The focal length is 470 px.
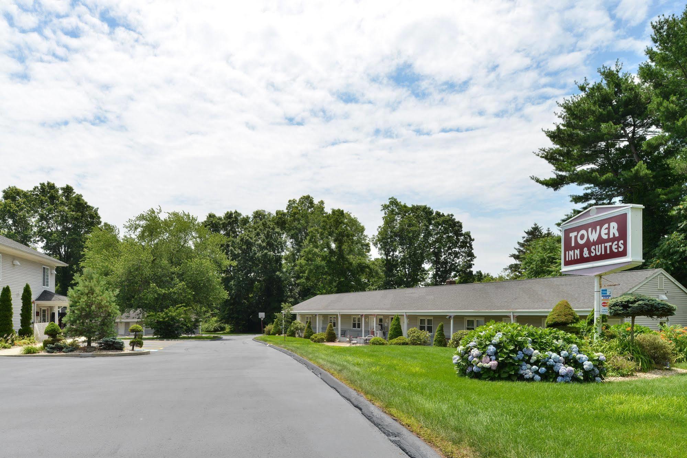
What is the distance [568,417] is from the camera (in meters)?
6.57

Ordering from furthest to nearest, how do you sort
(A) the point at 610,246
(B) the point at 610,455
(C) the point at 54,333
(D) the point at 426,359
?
(C) the point at 54,333 > (D) the point at 426,359 > (A) the point at 610,246 > (B) the point at 610,455

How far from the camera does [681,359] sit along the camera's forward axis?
13.7m

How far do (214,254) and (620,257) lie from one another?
1992 inches

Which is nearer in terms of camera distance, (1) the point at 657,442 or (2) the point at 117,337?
(1) the point at 657,442

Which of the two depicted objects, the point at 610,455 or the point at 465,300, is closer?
the point at 610,455

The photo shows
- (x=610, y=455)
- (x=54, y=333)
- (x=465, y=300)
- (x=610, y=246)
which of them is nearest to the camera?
(x=610, y=455)

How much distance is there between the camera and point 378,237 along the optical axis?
68.6 metres

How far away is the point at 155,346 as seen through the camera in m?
32.2

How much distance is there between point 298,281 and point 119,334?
2386 centimetres

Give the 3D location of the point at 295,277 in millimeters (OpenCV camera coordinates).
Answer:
(-7008, 7084, 69562)

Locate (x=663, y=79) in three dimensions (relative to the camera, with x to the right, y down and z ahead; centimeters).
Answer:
(2244, -1045, 3325)

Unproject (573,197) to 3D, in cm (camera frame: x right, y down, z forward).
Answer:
(1872, -254, 3866)

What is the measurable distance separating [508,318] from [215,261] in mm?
40414

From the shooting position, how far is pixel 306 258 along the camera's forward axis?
64.2 m

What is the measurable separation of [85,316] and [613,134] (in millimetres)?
36267

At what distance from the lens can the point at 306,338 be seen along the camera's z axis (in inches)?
1783

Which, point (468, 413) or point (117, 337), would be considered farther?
point (117, 337)

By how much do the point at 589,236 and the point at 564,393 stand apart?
6.44m

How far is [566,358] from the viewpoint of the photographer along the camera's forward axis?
10234 mm

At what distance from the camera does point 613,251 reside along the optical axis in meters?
12.4

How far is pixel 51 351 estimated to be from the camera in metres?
23.2

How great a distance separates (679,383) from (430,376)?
495 cm
